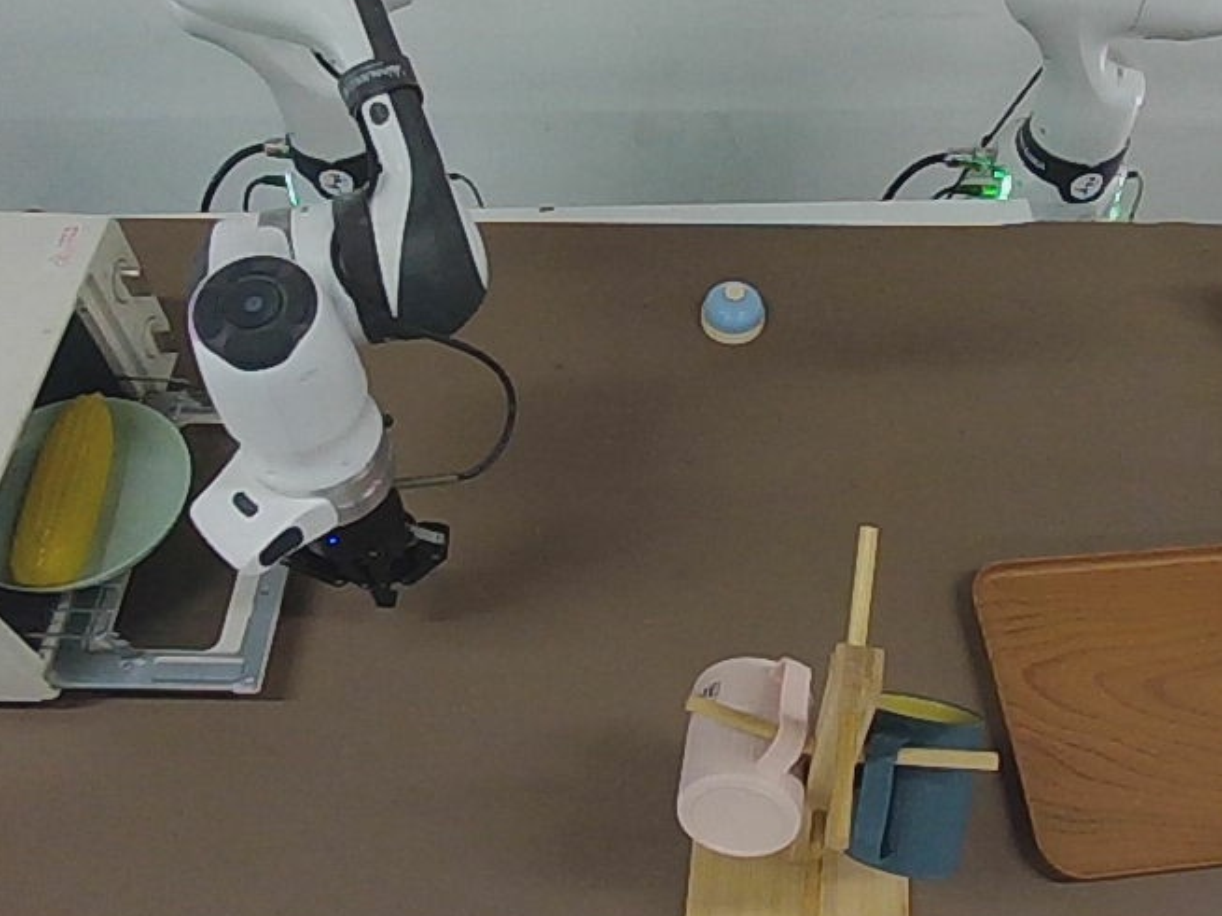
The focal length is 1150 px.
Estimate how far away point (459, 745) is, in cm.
90.3
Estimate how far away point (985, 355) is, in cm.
114.5
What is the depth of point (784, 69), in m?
1.84
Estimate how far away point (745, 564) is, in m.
1.00
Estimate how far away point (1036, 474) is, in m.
1.06
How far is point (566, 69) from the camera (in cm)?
181.5
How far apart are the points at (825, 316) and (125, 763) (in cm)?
74.2
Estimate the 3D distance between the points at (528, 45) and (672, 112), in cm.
25.9
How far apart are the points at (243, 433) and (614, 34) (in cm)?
126.3
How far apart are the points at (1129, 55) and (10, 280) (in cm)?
107.7
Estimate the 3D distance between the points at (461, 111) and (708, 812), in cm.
145.5
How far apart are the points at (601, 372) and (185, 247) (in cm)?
47.5
